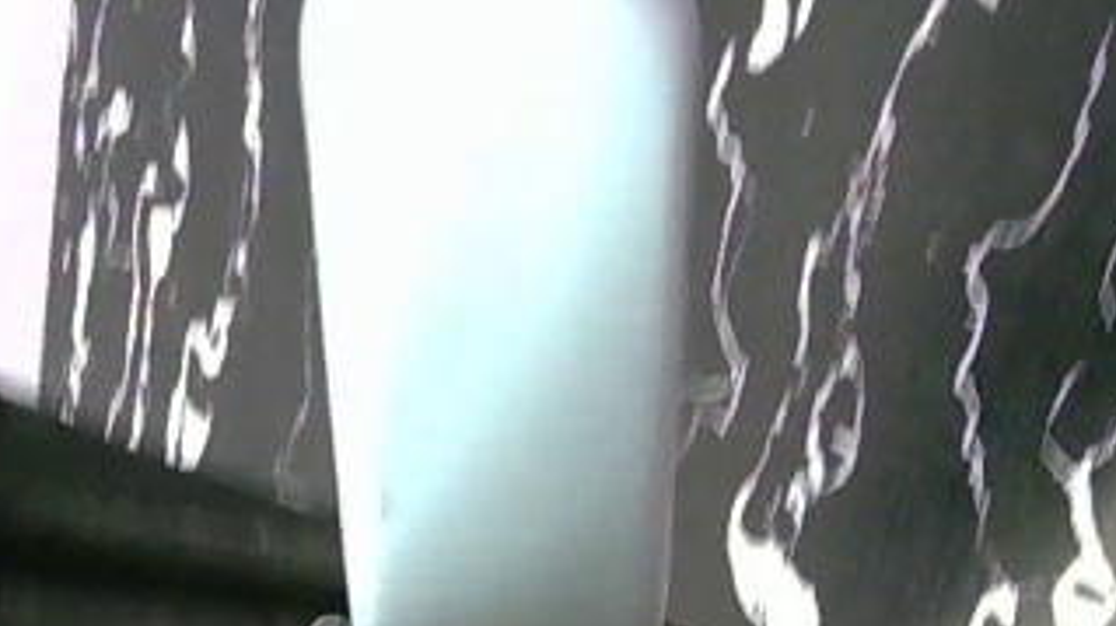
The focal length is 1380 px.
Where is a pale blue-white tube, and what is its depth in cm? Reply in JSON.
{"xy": [502, 61], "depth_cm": 9.0}
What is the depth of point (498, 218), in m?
0.097
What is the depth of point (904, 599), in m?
0.253
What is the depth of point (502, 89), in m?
0.091
